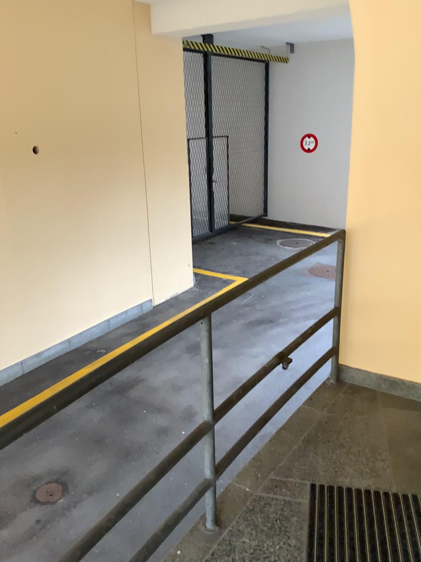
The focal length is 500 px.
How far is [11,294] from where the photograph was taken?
4.96 m

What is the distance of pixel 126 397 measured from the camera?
4.67 m

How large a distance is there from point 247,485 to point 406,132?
187 cm

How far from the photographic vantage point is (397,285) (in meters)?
2.76

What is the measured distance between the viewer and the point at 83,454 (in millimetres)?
3881

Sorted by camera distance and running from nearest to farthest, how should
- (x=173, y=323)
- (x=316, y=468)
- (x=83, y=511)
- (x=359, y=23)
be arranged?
(x=173, y=323) < (x=316, y=468) < (x=359, y=23) < (x=83, y=511)

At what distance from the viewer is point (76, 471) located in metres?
3.69

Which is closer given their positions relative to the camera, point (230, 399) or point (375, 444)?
point (230, 399)

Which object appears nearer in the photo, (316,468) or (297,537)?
(297,537)

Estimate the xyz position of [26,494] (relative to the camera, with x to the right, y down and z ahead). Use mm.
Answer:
(-1261, 1463, 3483)

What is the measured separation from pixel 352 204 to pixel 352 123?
43cm

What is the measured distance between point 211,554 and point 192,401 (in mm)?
2698

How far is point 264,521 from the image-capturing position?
2.03 m

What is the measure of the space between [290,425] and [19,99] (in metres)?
3.84

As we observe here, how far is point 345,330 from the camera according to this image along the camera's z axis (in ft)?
9.90

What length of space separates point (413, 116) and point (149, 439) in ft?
9.71

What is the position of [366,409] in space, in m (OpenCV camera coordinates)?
(0.86, 0.70, 2.77)

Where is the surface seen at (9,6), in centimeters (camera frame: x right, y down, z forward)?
(-176, -240, 439)

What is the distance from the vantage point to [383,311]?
2.86m

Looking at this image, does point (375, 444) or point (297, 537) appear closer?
point (297, 537)

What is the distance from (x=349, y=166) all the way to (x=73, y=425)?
306cm

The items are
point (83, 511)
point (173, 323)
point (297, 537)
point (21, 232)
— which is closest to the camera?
point (173, 323)

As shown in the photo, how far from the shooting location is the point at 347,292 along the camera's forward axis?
2.92m
